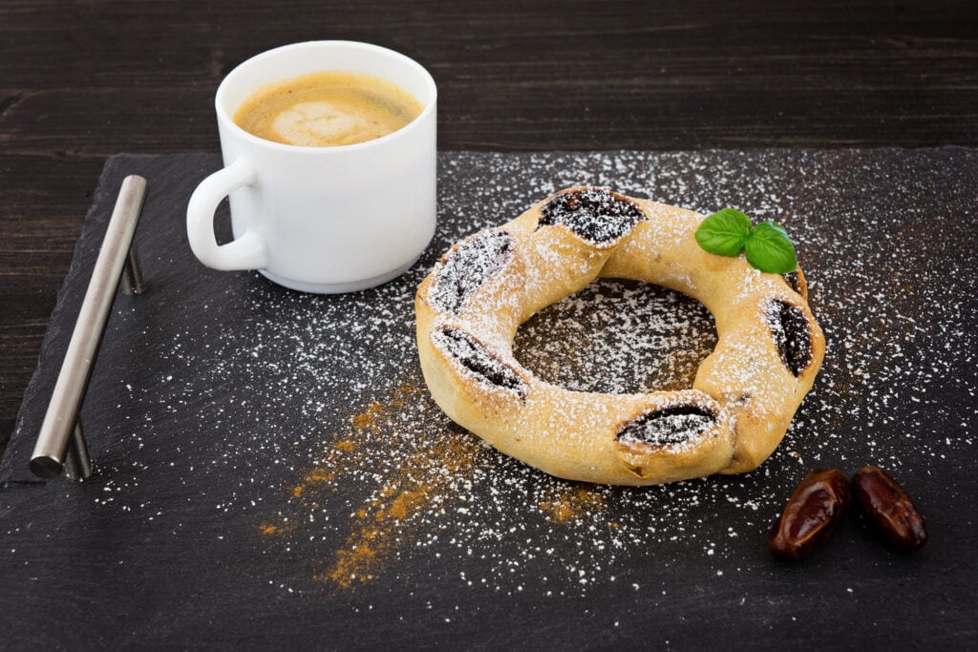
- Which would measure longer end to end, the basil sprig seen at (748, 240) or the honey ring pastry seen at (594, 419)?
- the honey ring pastry
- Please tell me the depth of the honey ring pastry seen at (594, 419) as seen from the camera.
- 0.625 metres
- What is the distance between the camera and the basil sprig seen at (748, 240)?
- 0.684 metres
